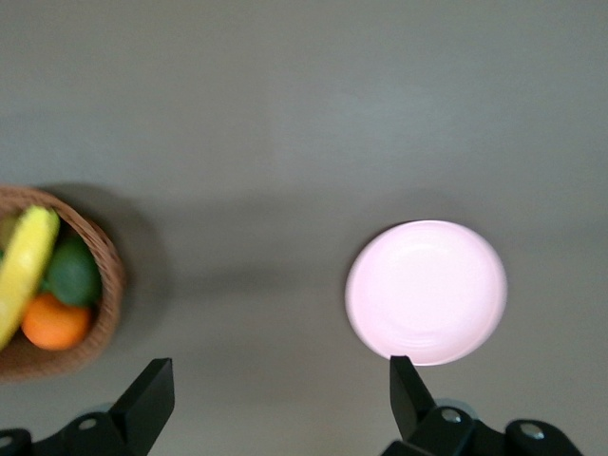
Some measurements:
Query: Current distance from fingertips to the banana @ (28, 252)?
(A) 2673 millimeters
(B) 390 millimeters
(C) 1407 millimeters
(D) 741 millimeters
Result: B
